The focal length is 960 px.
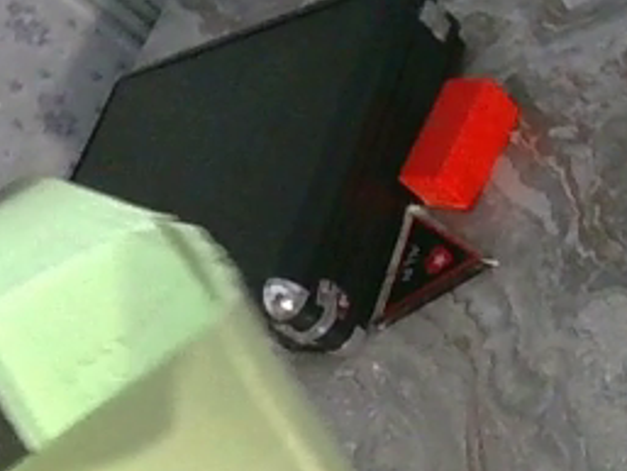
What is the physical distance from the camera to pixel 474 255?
456 millimetres

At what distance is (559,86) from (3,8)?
575mm

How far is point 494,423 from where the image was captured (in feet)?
1.331

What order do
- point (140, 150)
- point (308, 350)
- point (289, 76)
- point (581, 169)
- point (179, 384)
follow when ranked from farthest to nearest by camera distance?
point (140, 150) → point (289, 76) → point (308, 350) → point (581, 169) → point (179, 384)

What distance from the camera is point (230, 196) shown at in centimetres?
51.7

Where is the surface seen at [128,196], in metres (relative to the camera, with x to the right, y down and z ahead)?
(-0.119, -0.024, 0.606)

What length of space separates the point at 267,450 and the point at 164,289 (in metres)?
0.031

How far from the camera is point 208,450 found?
13.2 centimetres

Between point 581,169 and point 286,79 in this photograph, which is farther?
point 286,79

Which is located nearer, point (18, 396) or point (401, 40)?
point (18, 396)

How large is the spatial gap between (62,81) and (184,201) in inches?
16.18

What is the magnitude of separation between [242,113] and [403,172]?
0.118 metres

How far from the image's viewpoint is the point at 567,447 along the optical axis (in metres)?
0.376

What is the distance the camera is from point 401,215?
49.9cm

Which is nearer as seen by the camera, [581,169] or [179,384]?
[179,384]

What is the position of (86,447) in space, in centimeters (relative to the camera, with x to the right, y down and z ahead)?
(-3.1, 2.9, 12.7)

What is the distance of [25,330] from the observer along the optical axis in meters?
0.142

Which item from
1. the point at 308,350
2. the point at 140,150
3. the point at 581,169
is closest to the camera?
the point at 581,169

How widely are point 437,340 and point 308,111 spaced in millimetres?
142

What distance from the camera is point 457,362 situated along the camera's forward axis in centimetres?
43.8

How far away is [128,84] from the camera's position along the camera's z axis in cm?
70.4

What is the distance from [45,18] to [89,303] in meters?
0.815

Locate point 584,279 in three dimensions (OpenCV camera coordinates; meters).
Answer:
(0.115, 0.019, 0.415)
